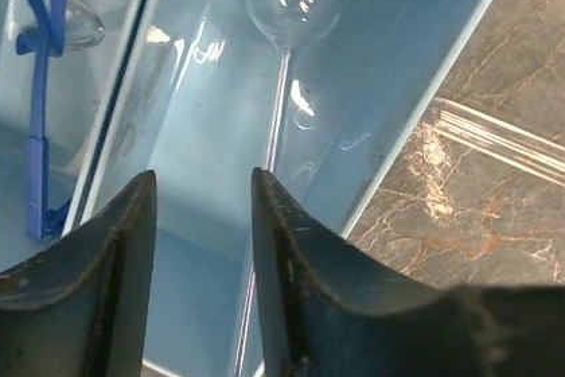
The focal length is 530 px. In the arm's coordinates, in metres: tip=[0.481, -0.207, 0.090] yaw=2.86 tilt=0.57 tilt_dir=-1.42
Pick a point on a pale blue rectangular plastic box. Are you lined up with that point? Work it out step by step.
Pale blue rectangular plastic box: at (417, 57)
Going straight down, the gripper lands at: (250, 98)
Error right in the image ≈ 0.055 m
Error up in the image ≈ 0.033 m
Image right, in the arm's axes = (cos(yaw), sin(yaw)) = (cos(2.86), sin(2.86)) = (-0.961, 0.278)
Image up, in the arm's axes = (-sin(yaw), cos(yaw)) = (-0.278, -0.961)
Move = error right × image right + error up × image up = 0.055 × (-0.961, 0.278) + 0.033 × (-0.278, -0.961) = (-0.062, -0.016) m
Target = tip + move = (0.481, -0.207) + (-0.062, -0.016) = (0.419, -0.223) m
Distance to move = √((-0.062)² + (-0.016)²) = 0.064 m
Lined up (within 0.02 m)? 0.064 ≥ 0.02, so no
